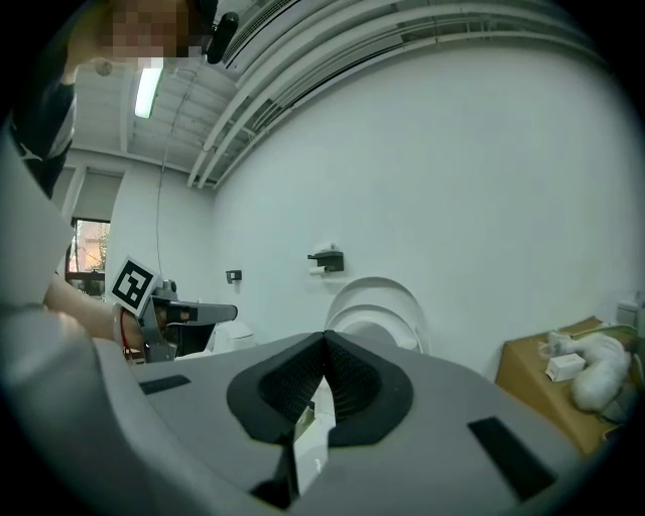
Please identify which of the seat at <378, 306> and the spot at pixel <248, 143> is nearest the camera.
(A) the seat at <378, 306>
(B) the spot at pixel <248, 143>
A
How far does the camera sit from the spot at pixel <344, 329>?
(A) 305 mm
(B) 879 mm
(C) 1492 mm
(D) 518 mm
D
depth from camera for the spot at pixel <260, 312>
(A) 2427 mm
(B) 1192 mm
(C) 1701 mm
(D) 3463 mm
B
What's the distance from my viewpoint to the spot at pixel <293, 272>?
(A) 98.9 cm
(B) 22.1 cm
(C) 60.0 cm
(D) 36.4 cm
A
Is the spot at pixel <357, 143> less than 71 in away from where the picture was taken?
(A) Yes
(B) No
A
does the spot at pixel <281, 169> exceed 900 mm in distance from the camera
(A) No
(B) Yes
B
